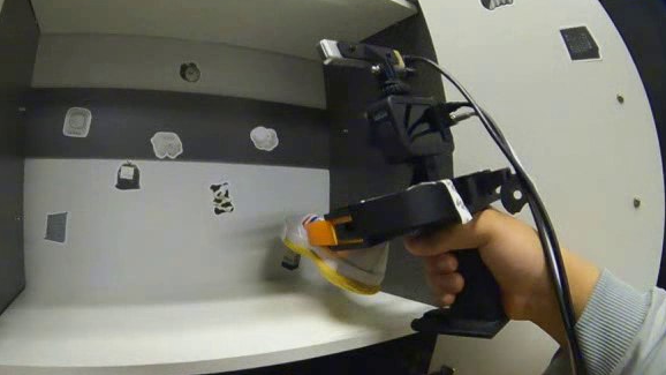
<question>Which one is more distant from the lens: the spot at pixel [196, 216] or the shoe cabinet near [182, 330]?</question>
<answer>the spot at pixel [196, 216]</answer>
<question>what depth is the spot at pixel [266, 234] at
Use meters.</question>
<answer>about 0.573 meters</answer>
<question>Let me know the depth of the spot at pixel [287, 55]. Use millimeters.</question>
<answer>about 613 millimeters</answer>
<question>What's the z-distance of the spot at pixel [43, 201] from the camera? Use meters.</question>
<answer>about 0.372 meters</answer>
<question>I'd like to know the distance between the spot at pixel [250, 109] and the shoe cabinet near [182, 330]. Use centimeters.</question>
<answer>about 39.7 centimeters</answer>
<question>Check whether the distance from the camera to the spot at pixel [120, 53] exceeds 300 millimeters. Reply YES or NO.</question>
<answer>YES</answer>
